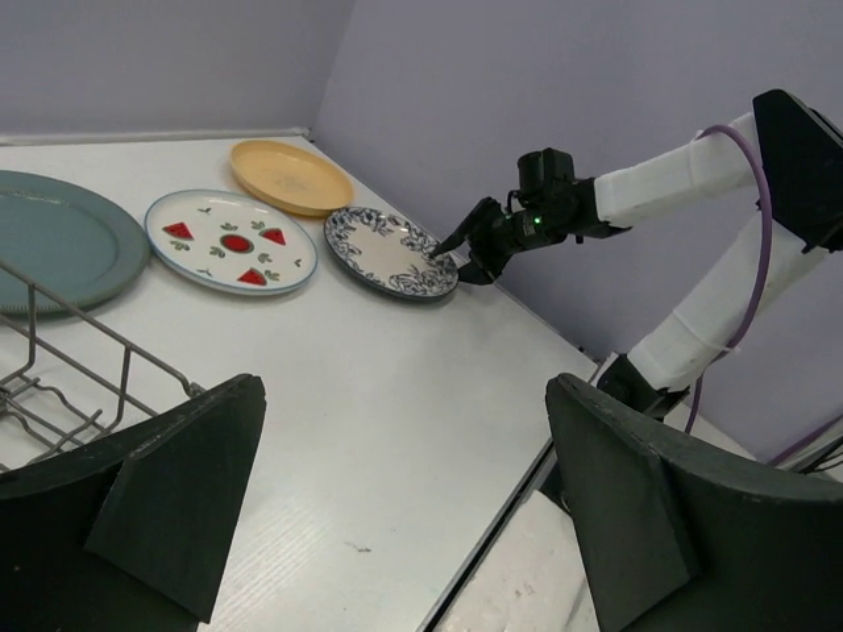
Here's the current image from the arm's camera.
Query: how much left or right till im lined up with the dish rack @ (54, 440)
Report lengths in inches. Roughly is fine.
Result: 11 in to the left, approximately.
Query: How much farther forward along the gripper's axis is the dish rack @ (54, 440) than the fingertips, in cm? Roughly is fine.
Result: 9 cm or so.
